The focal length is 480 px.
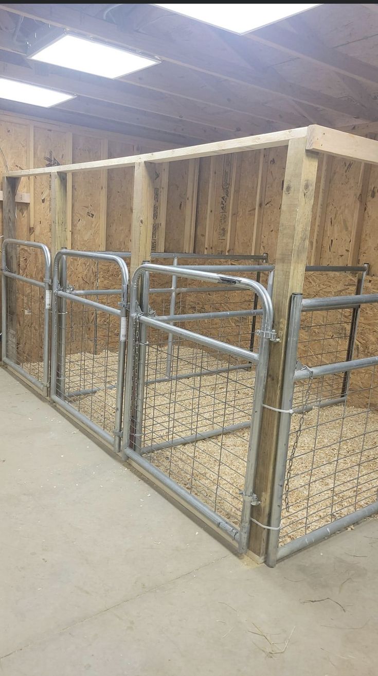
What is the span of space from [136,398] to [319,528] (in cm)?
123

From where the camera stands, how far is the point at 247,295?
212 inches

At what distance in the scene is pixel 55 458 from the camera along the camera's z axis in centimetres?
293

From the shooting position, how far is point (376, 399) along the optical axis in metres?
4.07

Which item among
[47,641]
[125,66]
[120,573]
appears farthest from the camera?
[125,66]

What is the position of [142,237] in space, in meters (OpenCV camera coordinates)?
(-0.27, -0.59, 2.83)

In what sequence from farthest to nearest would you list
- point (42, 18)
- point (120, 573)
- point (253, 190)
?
1. point (253, 190)
2. point (42, 18)
3. point (120, 573)

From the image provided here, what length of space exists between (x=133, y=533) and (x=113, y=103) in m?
3.36

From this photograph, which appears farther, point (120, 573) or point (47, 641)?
point (120, 573)

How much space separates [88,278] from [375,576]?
161 inches

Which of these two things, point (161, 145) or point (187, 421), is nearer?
point (187, 421)

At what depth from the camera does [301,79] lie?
11.0 feet

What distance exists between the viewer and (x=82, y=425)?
338 cm

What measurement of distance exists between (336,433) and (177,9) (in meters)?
2.88

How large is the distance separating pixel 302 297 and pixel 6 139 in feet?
12.3

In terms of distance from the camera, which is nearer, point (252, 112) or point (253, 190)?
point (252, 112)

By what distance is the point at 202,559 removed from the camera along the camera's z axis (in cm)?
212

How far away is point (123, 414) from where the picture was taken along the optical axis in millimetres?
2973

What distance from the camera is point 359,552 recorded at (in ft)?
7.41

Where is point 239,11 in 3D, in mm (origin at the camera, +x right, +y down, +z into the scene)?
(217, -1404, 2072)

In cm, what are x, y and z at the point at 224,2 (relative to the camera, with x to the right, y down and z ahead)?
(13, -123, 176)

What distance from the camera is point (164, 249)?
581 cm

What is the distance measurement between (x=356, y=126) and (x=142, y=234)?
2.41m
